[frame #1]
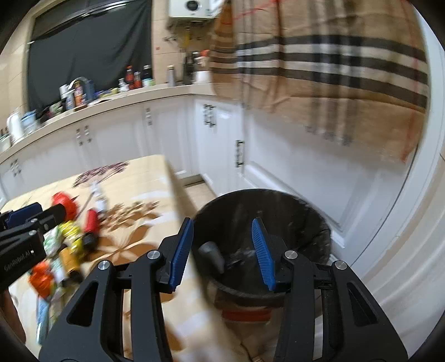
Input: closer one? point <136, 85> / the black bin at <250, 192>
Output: The black bin at <250, 192> is closest.
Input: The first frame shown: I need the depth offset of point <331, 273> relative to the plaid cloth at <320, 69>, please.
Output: -170 mm, approximately.
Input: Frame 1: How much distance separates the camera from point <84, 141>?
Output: Maybe 836 mm.
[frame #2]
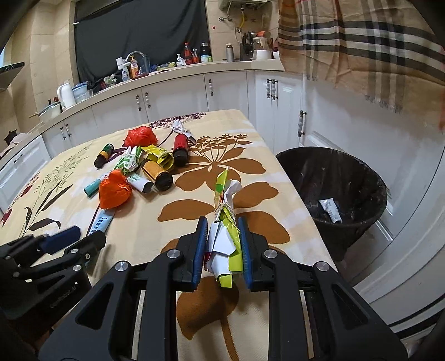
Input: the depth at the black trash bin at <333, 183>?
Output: Its depth is about 385 mm.
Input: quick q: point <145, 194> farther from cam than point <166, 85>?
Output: no
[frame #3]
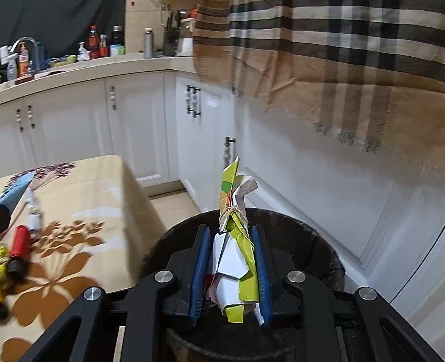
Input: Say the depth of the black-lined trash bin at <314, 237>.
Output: Approximately 345 mm.
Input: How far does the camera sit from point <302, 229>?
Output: Looks like 367 mm.
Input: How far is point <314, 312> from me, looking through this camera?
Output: 58 mm or so.
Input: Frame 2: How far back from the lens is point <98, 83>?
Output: 1210 mm or so.
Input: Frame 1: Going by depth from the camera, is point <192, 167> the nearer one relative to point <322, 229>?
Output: no
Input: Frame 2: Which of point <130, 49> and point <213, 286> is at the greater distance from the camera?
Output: The more distant is point <130, 49>.
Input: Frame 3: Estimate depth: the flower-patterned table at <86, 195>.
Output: Looks like 306 mm.
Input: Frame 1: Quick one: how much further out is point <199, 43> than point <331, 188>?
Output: It's 914 mm farther away.
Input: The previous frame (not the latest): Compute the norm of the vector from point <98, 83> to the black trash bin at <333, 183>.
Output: Roughly 2047 mm.
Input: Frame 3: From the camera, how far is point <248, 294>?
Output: Depth: 85 mm.
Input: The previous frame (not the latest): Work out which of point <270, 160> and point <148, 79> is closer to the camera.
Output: Point <270, 160> is closer to the camera.
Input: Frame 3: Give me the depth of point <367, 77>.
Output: Roughly 225 mm from the viewpoint.
